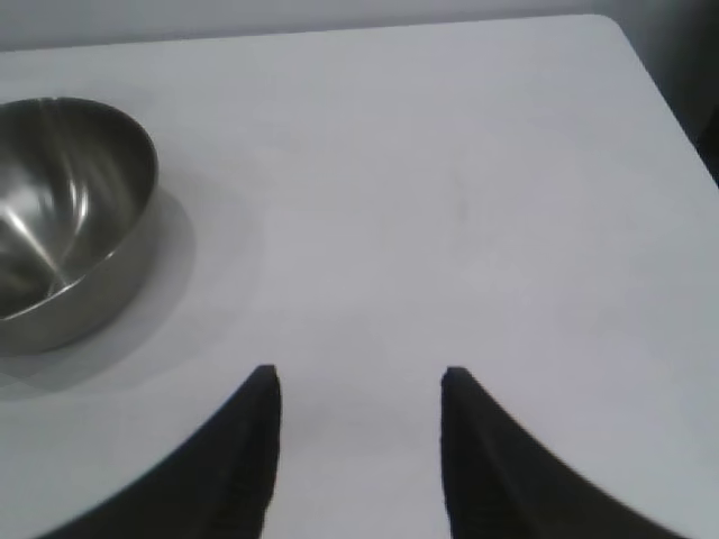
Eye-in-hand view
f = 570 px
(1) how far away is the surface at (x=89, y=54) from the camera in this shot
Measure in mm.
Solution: Close to 649 mm.
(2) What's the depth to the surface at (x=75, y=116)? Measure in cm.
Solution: I'd estimate 45.5 cm.
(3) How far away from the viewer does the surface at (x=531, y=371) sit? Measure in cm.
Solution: Its depth is about 36.1 cm.
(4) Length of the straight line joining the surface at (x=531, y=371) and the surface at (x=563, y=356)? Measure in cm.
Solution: Looks like 2.3 cm.
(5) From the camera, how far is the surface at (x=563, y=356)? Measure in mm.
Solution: The camera is 365 mm from the surface at (x=563, y=356).
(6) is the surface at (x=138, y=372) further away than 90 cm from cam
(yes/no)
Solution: No
